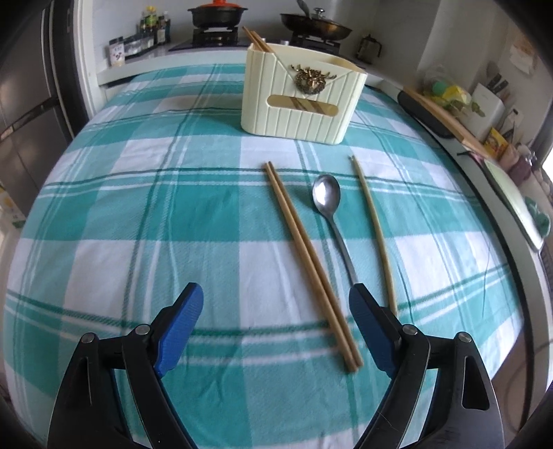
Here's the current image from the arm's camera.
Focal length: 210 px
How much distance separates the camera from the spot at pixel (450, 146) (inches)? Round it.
15 in
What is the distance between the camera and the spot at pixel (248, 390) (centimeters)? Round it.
12 cm
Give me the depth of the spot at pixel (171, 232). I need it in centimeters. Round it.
18 cm
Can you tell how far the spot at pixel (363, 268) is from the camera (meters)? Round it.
0.19 m
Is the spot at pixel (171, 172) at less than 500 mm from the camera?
yes
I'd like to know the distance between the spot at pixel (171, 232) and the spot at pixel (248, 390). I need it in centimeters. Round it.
15 cm
